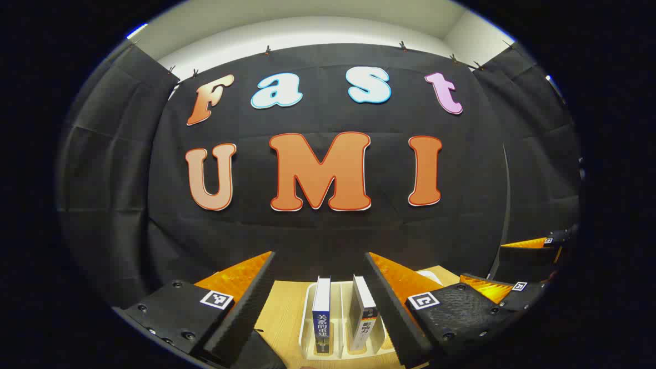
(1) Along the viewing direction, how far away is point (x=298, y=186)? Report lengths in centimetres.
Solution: 64.5
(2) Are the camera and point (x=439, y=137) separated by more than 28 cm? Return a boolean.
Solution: True
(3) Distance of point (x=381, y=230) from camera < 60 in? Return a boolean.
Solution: True
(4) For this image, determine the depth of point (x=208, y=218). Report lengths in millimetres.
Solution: 654
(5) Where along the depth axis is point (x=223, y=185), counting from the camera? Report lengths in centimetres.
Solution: 64.1
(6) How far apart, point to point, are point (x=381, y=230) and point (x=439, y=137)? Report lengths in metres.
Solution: 0.519
